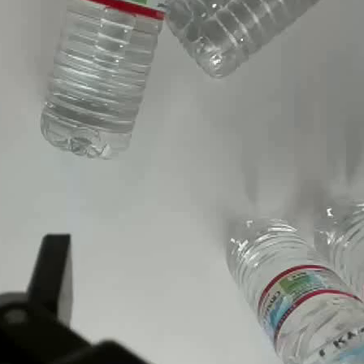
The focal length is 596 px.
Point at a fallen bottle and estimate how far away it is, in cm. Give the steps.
Location: (111, 48)
Edge pixels: (67, 11), (160, 31)
Apparent size = sqrt((160 - 67)**2 + (31 - 11)**2) = 95 px
Actual size ~ 6.0 cm
Depth = focal length * actual size / apparent size = 596 * 6.0 / 95 = 37.6 cm
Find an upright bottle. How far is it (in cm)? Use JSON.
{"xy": [358, 243], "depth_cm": 44.4}
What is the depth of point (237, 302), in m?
0.52
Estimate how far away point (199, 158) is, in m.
0.47
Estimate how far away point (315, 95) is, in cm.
46.5
